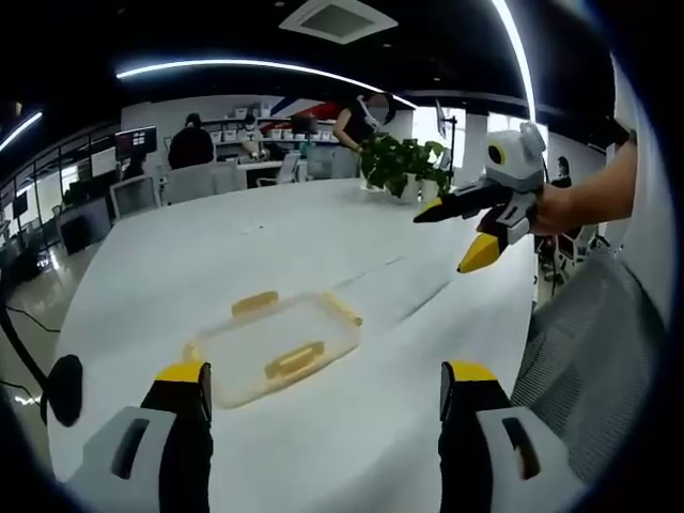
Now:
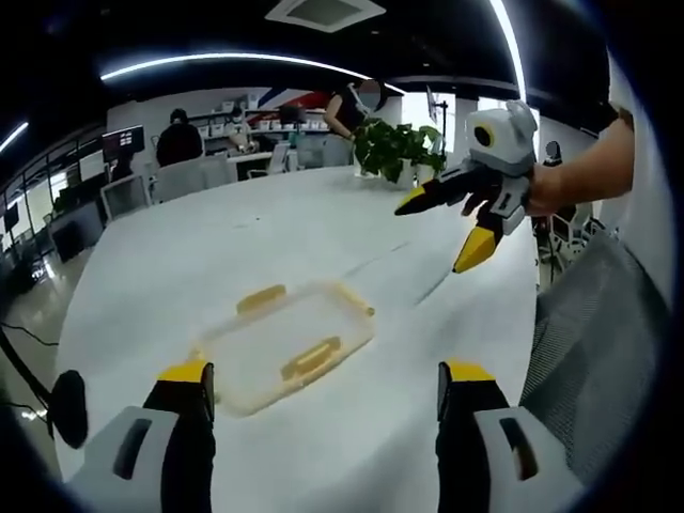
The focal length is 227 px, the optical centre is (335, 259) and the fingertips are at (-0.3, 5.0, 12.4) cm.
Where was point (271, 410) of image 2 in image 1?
[256, 406]
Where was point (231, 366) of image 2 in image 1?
[222, 363]
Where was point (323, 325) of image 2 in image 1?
[310, 331]
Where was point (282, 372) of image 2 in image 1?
[266, 371]
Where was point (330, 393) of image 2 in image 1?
[311, 394]
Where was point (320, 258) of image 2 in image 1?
[316, 268]
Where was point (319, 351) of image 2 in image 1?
[301, 353]
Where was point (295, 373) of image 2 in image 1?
[277, 373]
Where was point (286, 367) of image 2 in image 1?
[270, 366]
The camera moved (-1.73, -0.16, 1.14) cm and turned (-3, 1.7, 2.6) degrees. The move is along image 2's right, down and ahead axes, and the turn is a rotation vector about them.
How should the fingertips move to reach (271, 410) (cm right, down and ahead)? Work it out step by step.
In image 1: (256, 406)
Lens distortion: too large to triangulate
Estimated depth ≈ 15.2 cm
Right of the camera ≈ -5.3 cm
Down from the camera ≈ 12.6 cm
Offset = (right, down, depth) - fingertips = (-5.3, 12.6, 15.2) - (-0.3, 5.0, 12.4) = (-5.0, 7.6, 2.8) cm
Between the fingers? no
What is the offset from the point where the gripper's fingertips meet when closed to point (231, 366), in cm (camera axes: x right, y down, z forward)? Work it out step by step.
In image 1: (222, 363)
Lens distortion: too large to triangulate
Estimated depth ≈ 18.6 cm
Right of the camera ≈ -10.1 cm
Down from the camera ≈ 10.5 cm
Offset = (right, down, depth) - fingertips = (-10.1, 10.5, 18.6) - (-0.3, 5.0, 12.4) = (-9.8, 5.5, 6.2) cm
Between the fingers? no
